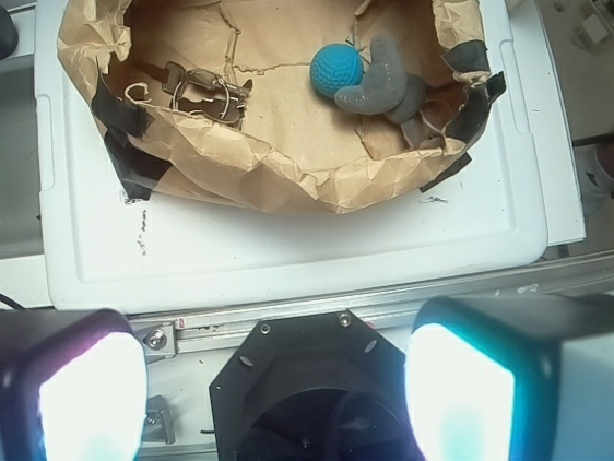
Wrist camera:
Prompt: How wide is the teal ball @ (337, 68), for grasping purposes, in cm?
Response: 4.2cm.

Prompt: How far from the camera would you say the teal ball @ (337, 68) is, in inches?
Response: 10.6in.

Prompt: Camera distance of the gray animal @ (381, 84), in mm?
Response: 257mm.

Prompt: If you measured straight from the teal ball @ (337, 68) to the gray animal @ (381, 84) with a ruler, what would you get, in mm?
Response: 36mm.

